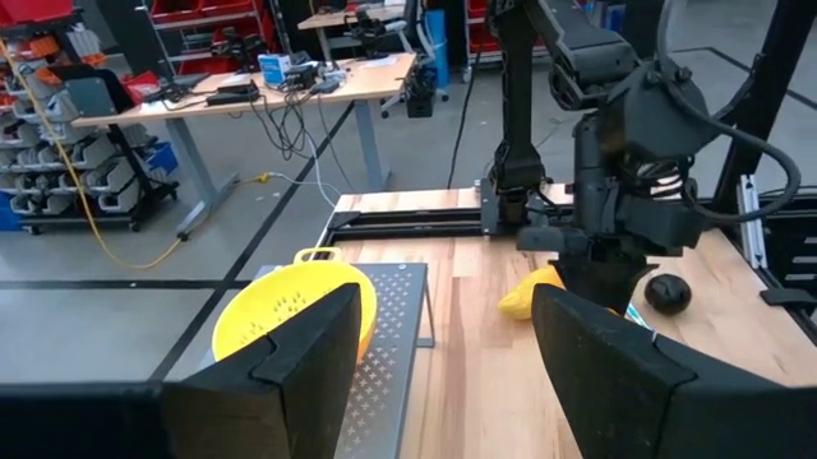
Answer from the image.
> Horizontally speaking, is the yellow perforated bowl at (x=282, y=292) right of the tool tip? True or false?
False
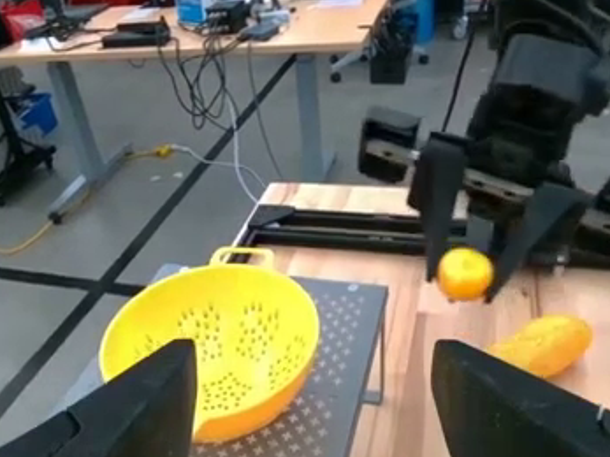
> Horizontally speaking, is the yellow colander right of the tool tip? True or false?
False
